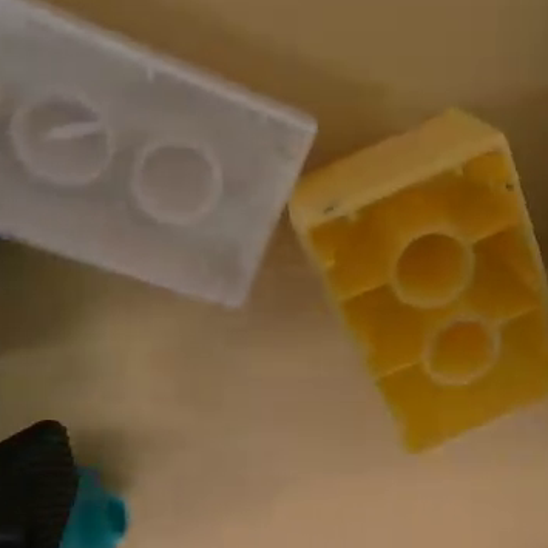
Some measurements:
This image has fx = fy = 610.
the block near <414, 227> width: 32 millimeters.
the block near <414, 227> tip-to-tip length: 51 millimeters.
